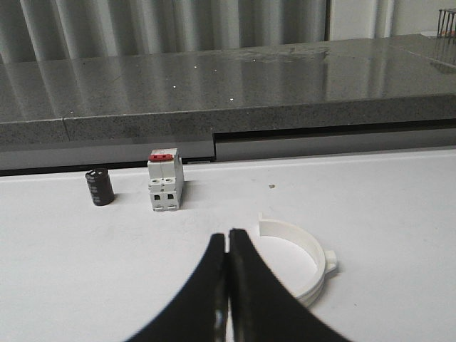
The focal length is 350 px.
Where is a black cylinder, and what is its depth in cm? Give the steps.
Location: (98, 182)
Edge pixels: (95, 169), (104, 204)
Apparent size = sqrt((104 - 95)^2 + (204 - 169)^2) = 36 px
True size: about 5.1 cm
Depth = focal length * true size / apparent size = 350 * 5.1 / 36 = 49.6 cm
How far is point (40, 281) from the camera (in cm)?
37.2
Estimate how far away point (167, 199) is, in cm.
46.3
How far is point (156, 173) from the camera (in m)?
0.463
